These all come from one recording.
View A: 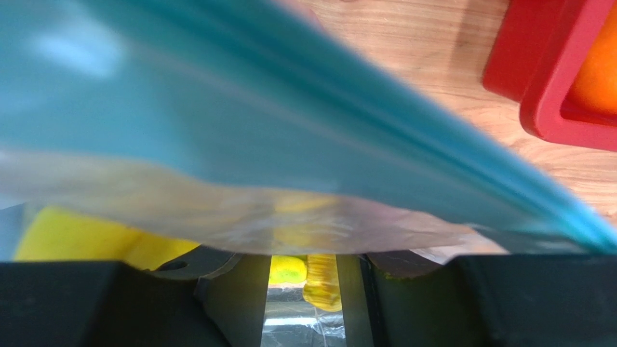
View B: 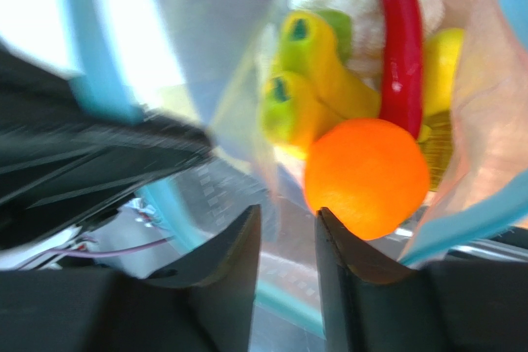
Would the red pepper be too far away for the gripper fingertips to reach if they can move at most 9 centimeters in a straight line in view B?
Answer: yes
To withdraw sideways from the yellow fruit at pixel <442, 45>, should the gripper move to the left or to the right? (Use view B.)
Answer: left
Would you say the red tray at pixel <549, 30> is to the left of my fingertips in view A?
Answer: no
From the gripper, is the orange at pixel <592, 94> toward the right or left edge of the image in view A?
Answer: right
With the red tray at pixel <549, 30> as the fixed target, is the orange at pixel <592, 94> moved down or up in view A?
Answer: up
